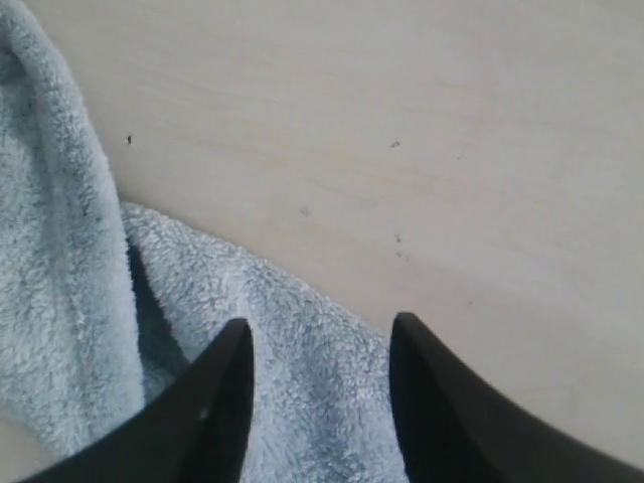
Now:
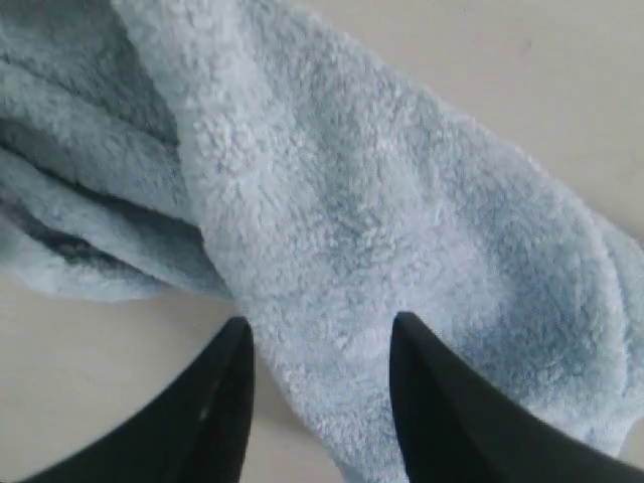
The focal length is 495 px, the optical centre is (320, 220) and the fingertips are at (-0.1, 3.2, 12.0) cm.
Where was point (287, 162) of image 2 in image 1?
[285, 413]
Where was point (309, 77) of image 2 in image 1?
[301, 337]
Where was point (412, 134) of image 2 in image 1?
[384, 383]
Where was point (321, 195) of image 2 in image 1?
[313, 442]
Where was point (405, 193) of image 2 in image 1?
[382, 438]
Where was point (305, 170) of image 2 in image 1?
[299, 419]
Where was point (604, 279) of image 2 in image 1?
out of view
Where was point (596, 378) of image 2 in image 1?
out of view
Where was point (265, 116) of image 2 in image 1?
[267, 374]
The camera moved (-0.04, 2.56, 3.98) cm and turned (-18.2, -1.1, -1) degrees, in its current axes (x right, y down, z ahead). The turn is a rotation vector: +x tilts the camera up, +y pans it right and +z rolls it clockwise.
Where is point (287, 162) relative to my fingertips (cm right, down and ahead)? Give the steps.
Same point in image 1: (285, 413)
Lens distortion: small
With the camera's turn undone = (285, 413) rotated by (18.2, 1.1, 1) degrees = (295, 246)
Parallax in y = 246 - 162 = 84 px
Pixels from centre = 246 - 220 = 26 px
Depth = (focal length · move down - pixels from centre · move ahead) / parallax = (495 · 2.56 - 26 · 3.98) / 84 = (1267.2 - 103.48) / 84 = 1163.72 / 84 = 13.9 cm
Right of the camera = (x - centre x) · depth / focal length = (287 - 320) · 13.9 / 495 = -0.9 cm
Down from the camera = (y - centre y) · depth / focal length = (162 - 220) · 13.9 / 495 = -1.6 cm
From the fingertips = (right, down, depth) - fingertips = (-0.9, -1.6, 13.9) - (-0.1, 3.2, 12.0) = (-0.8, -4.8, 1.9) cm
Is that point where the fingertips would close? no
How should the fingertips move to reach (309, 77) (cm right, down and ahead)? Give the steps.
Same point in image 1: (301, 337)
Lens distortion: small
With the camera's turn undone = (301, 337) rotated by (18.2, 1.1, 1) degrees = (310, 177)
Parallax in y = 177 - 77 = 100 px
Pixels from centre = 177 - 220 = -43 px
Depth = (focal length · move down - pixels from centre · move ahead) / parallax = (495 · 2.56 - (-43) · 3.98) / 100 = (1267.2 - (-171.14)) / 100 = 1438.34 / 100 = 14.4 cm
Right of the camera = (x - centre x) · depth / focal length = (309 - 320) · 14.4 / 495 = -0.3 cm
Down from the camera = (y - centre y) · depth / focal length = (77 - 220) · 14.4 / 495 = -4.2 cm
From the fingertips = (right, down, depth) - fingertips = (-0.3, -4.2, 14.4) - (-0.1, 3.2, 12.0) = (-0.2, -7.4, 2.4) cm
Is that point where the fingertips would close? no
